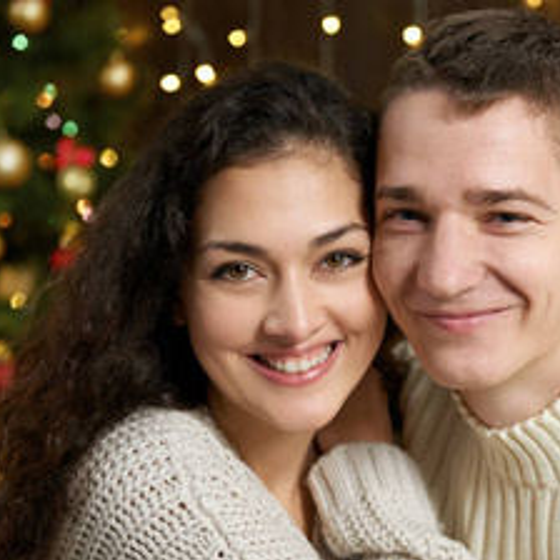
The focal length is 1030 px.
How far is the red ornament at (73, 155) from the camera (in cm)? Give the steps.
Endpoints: (54, 153), (96, 153)
Actual size ≈ 11.8 cm
Size in pixels = 96 − 54 = 42 px
Depth = focal length × actual size / size in pixels = 1030 × 11.8 / 42 = 289.4 cm
